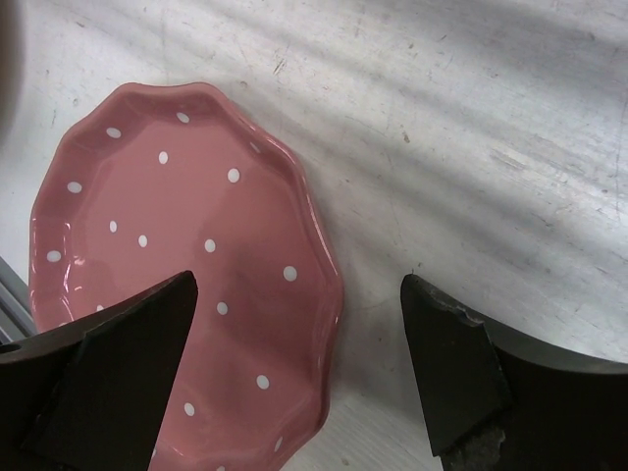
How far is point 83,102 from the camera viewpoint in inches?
8.89

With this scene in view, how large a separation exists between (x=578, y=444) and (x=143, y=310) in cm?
9.8

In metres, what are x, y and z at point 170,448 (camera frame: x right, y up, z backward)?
(-0.075, -0.108, -0.197)

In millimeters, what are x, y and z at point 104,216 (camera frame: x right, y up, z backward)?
(-117, 14, -213)

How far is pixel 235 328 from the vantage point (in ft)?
0.588

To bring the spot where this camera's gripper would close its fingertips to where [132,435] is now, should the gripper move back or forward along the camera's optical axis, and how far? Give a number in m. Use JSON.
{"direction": "back", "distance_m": 0.052}

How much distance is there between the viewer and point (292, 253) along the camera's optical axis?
0.162 m

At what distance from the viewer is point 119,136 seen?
0.652ft

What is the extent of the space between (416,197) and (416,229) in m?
0.012

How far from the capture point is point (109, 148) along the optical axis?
20.4cm

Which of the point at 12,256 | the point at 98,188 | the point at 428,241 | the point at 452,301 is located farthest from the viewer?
the point at 12,256

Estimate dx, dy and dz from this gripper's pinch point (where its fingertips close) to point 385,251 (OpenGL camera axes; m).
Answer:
(0.034, 0.012, -0.003)

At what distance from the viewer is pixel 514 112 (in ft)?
0.424

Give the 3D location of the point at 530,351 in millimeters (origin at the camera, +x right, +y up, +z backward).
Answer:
(44, -23, -78)

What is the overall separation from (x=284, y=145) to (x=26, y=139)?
0.667ft

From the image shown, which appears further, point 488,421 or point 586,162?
point 586,162

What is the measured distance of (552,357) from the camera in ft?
0.244

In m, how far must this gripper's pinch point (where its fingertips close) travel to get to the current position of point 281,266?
0.019

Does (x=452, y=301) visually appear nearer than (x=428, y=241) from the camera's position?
Yes

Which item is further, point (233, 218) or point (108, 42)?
point (108, 42)

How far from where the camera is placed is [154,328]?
4.31 inches

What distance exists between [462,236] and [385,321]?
0.045 metres

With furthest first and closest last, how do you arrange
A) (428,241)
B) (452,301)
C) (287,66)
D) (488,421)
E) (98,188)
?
1. (98,188)
2. (287,66)
3. (428,241)
4. (452,301)
5. (488,421)

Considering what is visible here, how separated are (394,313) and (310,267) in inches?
1.51

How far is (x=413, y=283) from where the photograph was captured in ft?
0.451

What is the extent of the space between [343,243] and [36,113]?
0.745ft

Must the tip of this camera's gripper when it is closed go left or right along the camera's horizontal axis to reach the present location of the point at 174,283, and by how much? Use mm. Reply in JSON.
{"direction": "left", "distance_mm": 40}
